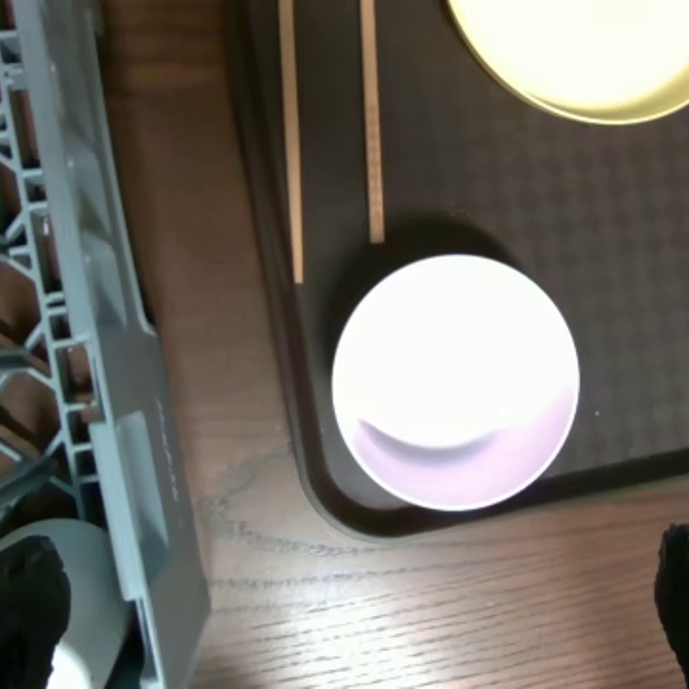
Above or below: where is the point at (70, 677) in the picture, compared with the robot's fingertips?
below

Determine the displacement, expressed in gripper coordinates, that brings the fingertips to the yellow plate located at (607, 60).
144 millimeters to the right, 64 millimeters up and 314 millimeters forward

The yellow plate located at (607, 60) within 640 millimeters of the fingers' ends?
yes

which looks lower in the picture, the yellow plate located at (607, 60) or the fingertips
the fingertips

